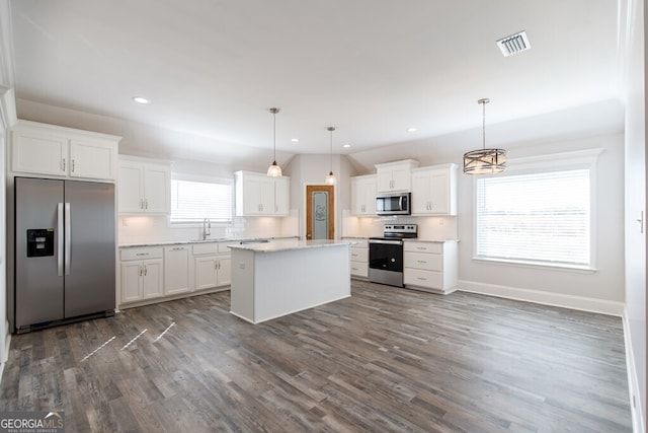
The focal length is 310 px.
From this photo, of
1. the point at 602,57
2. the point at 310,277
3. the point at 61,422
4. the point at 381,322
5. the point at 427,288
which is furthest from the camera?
the point at 427,288

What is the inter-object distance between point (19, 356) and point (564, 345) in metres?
5.42

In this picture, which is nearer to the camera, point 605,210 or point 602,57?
point 602,57

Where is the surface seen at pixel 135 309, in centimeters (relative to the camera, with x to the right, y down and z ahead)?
(-277, 136, 455)

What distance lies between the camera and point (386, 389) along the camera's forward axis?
94.5 inches

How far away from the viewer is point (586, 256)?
4.56 m

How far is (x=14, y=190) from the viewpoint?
11.6ft

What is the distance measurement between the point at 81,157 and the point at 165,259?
182 centimetres

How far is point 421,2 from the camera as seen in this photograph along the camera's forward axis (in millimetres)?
2131

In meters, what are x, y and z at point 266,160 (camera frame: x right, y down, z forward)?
(-1.27, -1.23, 6.89)

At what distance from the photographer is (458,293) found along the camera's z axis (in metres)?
5.50

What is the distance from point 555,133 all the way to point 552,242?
5.46ft

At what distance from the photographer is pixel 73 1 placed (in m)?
2.11

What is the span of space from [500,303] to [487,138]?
2.66 m

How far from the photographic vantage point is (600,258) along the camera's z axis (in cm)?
441

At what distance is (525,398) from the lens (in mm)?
2297

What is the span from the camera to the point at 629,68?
2.50 m

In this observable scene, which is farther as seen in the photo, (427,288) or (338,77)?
(427,288)

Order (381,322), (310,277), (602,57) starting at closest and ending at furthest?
(602,57), (381,322), (310,277)

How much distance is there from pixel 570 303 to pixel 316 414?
4.45 meters

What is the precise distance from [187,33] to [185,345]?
115 inches

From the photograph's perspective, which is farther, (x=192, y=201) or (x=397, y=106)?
(x=192, y=201)

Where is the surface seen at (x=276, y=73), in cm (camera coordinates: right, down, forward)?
(-48, -146, 317)
